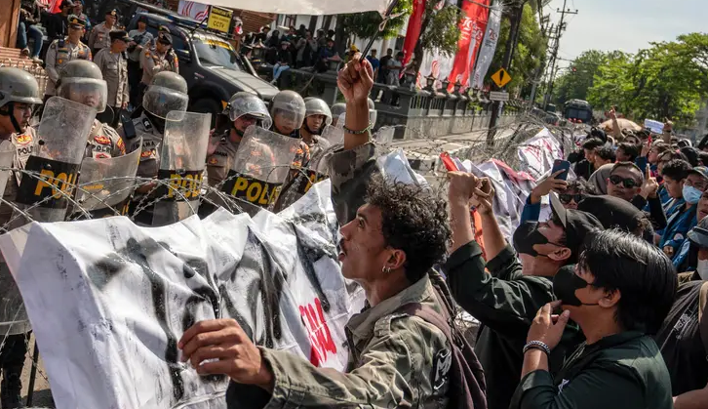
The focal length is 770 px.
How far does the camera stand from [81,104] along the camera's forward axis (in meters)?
4.46

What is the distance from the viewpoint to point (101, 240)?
7.13ft

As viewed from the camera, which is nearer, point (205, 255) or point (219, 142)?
point (205, 255)

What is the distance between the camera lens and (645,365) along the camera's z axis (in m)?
2.57

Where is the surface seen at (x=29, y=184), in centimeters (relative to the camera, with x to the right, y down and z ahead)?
(-182, -11, 412)

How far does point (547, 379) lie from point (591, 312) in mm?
283

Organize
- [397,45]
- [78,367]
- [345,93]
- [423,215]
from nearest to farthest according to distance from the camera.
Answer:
[78,367], [423,215], [345,93], [397,45]

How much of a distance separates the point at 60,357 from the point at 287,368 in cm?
65

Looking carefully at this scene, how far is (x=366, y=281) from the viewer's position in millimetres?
2569

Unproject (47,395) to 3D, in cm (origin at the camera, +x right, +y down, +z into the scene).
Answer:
(-197, 124, 479)

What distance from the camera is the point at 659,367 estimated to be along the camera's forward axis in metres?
2.62

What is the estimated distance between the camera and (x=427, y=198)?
104 inches

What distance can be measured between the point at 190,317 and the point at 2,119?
2731mm

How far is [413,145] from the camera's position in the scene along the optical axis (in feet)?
64.8

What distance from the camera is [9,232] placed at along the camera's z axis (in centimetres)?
213

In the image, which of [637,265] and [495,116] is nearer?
[637,265]

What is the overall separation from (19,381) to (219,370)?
10.9 feet

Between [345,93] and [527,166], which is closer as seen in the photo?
[345,93]

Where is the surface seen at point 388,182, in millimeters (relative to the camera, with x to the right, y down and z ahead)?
(121, -82, 2814)

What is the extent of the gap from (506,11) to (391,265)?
38.0 meters

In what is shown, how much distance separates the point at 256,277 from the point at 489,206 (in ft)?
4.68

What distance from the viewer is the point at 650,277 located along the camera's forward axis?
108 inches

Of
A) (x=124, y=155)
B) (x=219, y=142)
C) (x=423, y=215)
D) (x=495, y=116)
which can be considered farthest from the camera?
(x=495, y=116)
